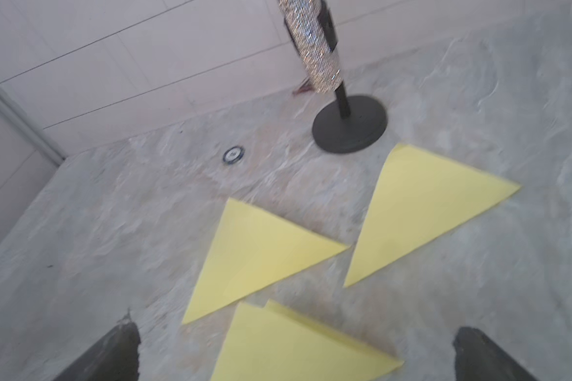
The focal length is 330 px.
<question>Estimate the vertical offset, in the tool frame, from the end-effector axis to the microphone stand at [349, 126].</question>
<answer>Down: 9.5 cm</answer>
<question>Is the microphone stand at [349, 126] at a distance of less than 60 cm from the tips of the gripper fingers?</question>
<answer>Yes</answer>
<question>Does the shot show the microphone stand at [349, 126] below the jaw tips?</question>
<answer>No</answer>
